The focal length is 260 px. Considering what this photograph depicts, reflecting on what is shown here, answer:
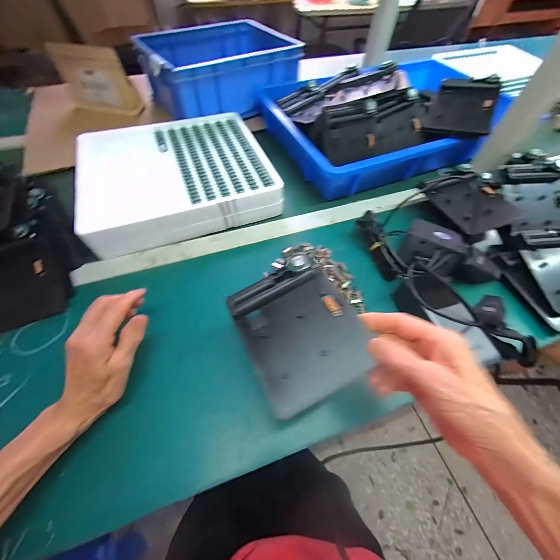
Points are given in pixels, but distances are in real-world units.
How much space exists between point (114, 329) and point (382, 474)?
998 mm

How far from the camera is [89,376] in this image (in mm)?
253

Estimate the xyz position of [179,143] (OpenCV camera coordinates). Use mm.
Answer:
(-202, -276, 522)

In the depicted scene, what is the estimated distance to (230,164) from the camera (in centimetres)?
48.6

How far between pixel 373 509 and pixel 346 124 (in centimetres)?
108.7

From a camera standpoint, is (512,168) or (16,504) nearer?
(16,504)

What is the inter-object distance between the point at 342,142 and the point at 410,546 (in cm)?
113.6

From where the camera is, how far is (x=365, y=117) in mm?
464

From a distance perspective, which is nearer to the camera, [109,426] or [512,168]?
[109,426]

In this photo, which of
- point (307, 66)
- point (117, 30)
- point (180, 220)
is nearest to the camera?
point (180, 220)

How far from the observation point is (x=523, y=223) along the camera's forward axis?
1.378ft

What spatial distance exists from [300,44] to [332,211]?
1.498ft

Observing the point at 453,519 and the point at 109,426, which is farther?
the point at 453,519

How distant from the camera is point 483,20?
1767 mm

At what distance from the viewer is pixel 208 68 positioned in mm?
541

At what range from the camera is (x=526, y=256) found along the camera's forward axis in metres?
0.384

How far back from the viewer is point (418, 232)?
38.0 centimetres

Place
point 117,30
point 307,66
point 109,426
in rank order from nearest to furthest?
point 109,426
point 307,66
point 117,30

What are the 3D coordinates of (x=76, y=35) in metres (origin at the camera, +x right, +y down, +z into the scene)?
(-1.058, -1.271, 1.346)

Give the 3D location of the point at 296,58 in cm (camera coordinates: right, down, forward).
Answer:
(4.0, -54.4, 63.6)

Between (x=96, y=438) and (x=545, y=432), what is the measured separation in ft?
4.779

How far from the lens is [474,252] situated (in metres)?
0.352

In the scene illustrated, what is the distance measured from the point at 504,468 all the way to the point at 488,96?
626 mm
